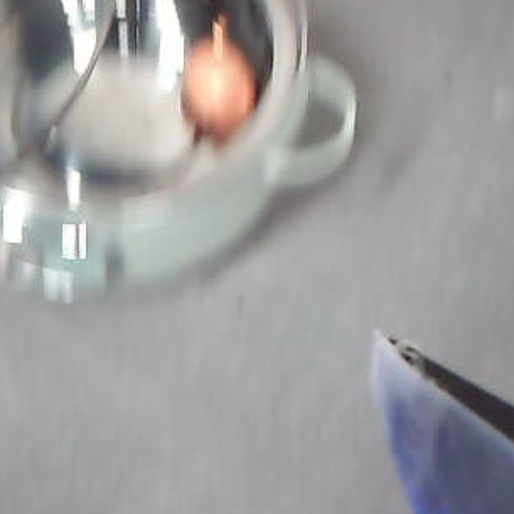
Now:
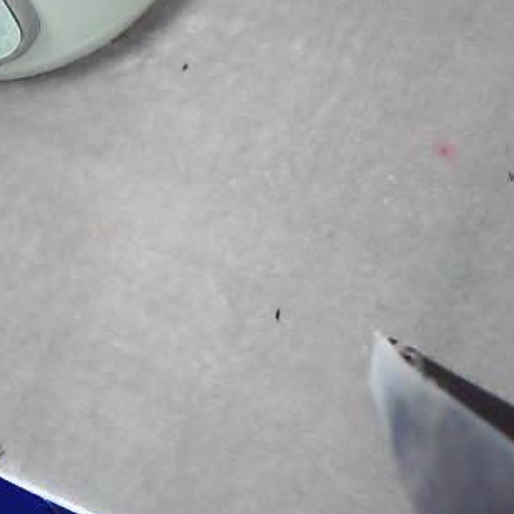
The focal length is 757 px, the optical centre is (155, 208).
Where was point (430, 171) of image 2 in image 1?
hidden
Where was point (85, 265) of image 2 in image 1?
[110, 481]
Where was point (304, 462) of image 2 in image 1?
out of view
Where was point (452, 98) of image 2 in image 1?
hidden
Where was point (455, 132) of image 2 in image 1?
hidden
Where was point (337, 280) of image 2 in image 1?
out of view
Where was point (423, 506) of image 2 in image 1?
on the gripper
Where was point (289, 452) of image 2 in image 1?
out of view
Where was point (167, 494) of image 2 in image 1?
out of view
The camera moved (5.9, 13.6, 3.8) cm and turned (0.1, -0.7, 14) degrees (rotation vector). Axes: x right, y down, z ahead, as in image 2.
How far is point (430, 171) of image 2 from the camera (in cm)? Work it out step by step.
In image 1: hidden, so can't triangulate
Estimated depth ≈ 41.9 cm
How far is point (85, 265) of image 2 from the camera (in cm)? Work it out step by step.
In image 1: (110, 481)
Lens distortion: small
Without the rotation = (110, 481) rotated by (-0.1, 0.7, -14) degrees = (187, 484)
Parallax in y = 484 − 265 = 219 px
Pixels from centre = 484 − 208 = 276 px
Depth = (focal length × move down − pixels from centre × move ahead) ÷ parallax = (757 × 13.6 − 276 × 3.8) ÷ 219 = (10295.2 − 1048.8) ÷ 219 = 9246.4 ÷ 219 = 42.2 cm
